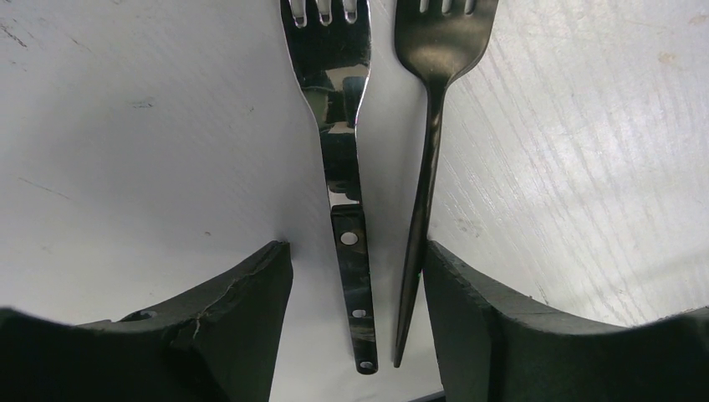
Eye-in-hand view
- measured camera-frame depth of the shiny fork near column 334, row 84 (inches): 4.2
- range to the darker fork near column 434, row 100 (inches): 4.4
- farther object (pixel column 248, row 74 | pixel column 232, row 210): pixel column 232, row 210
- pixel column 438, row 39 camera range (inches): 4.0
